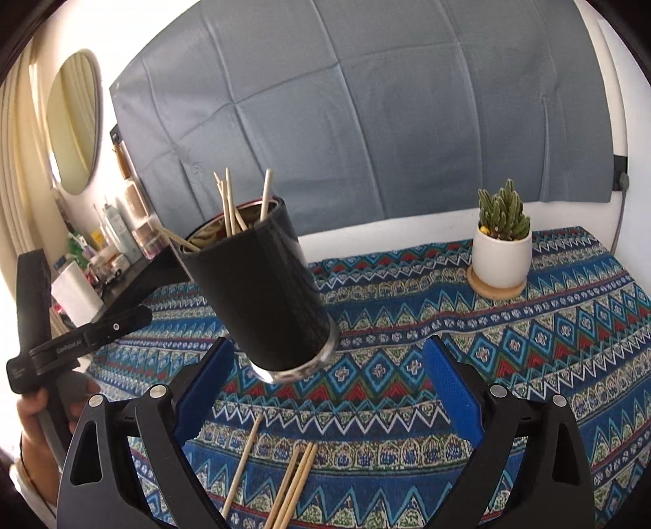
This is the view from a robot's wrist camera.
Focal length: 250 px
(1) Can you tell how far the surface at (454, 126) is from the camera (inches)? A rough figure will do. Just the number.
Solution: 13
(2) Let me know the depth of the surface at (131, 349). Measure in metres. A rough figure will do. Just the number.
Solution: 0.38
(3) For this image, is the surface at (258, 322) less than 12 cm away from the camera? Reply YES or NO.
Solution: NO
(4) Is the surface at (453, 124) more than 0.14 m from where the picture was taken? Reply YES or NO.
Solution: YES
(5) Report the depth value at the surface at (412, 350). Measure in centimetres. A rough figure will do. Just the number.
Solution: 23
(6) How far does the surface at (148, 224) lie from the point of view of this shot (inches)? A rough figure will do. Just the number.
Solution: 23
